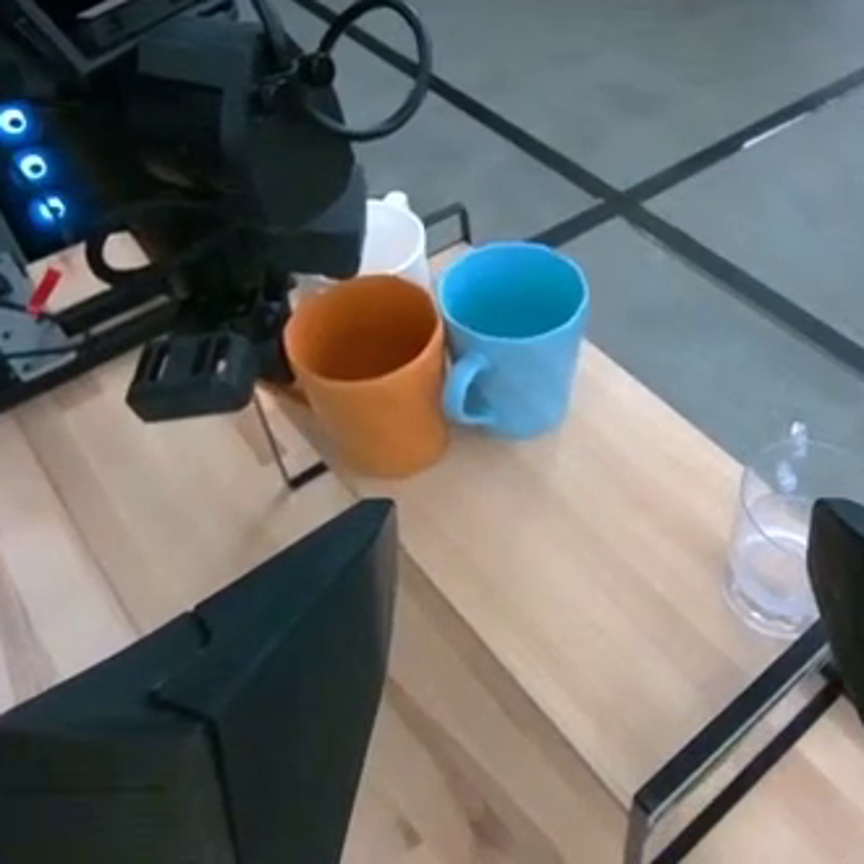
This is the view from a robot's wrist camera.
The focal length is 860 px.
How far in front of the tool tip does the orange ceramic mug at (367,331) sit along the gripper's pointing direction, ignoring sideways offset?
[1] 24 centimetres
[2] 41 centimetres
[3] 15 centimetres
2
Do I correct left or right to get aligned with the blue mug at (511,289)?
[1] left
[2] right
1
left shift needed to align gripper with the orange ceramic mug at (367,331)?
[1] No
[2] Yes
2
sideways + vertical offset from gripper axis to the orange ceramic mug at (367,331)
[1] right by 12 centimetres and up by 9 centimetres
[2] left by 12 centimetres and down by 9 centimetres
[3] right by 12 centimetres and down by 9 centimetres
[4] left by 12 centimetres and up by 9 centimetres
2
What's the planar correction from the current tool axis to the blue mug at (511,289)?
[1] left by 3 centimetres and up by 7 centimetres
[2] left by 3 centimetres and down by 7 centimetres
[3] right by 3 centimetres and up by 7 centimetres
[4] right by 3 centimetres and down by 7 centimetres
2
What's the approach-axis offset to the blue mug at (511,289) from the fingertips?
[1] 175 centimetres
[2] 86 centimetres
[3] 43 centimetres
3
